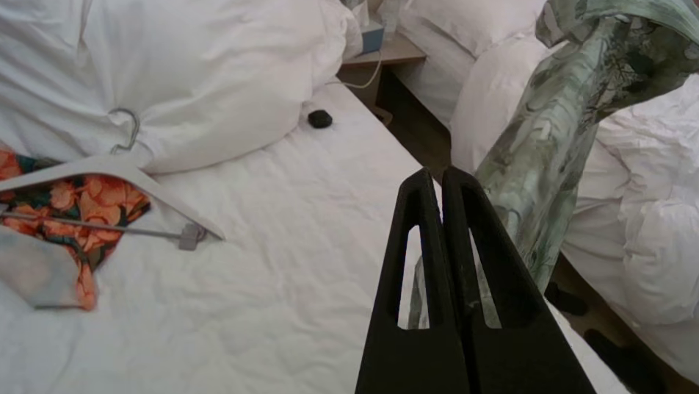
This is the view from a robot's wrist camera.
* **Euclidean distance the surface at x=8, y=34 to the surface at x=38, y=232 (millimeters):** 343
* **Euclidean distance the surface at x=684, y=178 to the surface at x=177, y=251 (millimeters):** 1142
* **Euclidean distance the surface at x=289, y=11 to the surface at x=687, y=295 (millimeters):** 1132
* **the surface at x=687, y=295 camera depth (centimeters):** 100.4
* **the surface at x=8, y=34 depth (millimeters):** 860
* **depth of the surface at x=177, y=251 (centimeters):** 86.6
